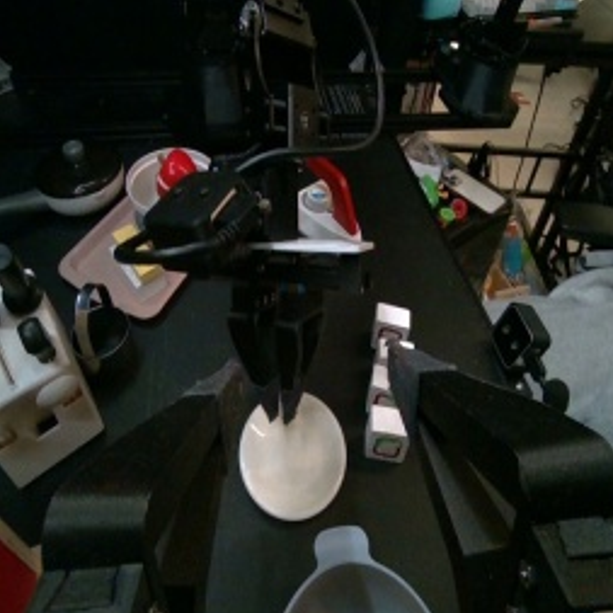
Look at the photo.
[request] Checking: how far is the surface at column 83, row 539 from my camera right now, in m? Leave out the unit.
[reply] 0.068
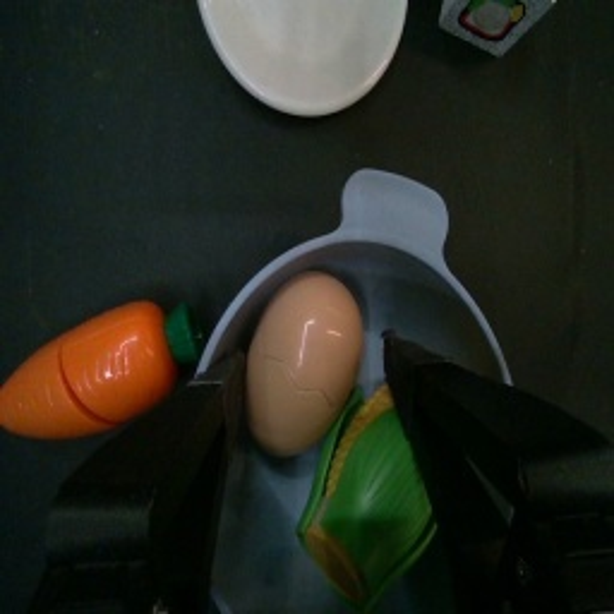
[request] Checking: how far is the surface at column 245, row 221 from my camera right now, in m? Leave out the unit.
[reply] 0.192
